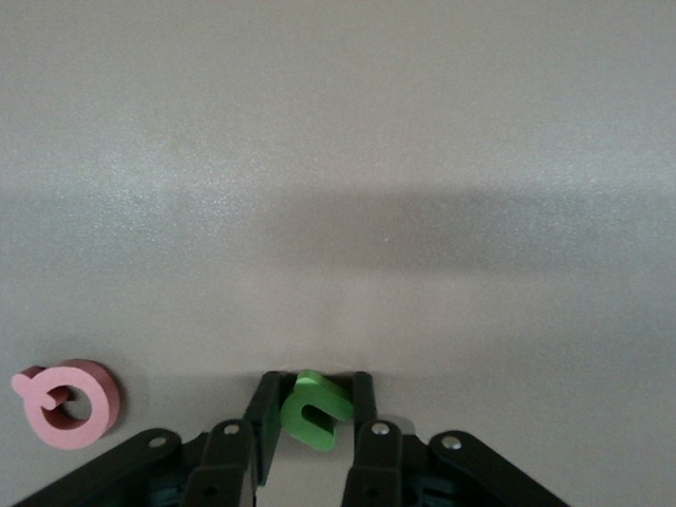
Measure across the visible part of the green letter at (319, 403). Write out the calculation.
True size ≈ 2.4 cm
Opposite edges: (297, 439), (333, 383)
Size in pixels = √((333 − 297)² + (439 − 383)²) = 67 px
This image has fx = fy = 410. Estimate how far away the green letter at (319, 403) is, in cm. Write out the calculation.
Depth = focal length × true size ÷ size in pixels = 410 × 2.4 ÷ 67 = 14.7 cm
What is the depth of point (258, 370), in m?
0.158
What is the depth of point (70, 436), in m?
0.154
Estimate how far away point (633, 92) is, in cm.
14.6
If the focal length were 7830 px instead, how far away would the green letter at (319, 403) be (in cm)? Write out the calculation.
Depth = focal length × true size ÷ size in pixels = 7830 × 2.4 ÷ 67 = 280.5 cm
